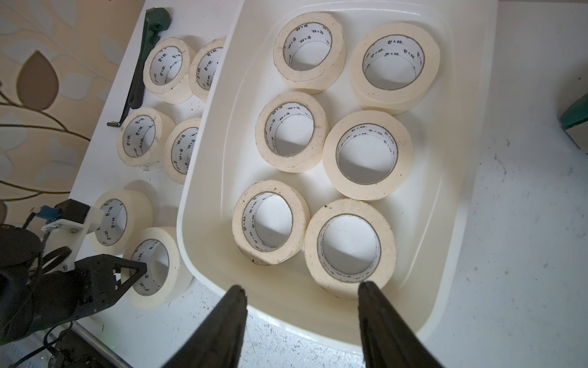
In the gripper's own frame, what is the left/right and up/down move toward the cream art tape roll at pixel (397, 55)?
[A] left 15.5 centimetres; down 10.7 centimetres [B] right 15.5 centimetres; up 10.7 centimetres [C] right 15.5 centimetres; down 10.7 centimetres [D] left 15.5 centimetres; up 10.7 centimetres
B
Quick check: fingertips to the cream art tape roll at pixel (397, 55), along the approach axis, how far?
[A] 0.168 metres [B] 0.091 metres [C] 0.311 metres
C
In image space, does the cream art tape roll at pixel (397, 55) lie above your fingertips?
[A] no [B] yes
B
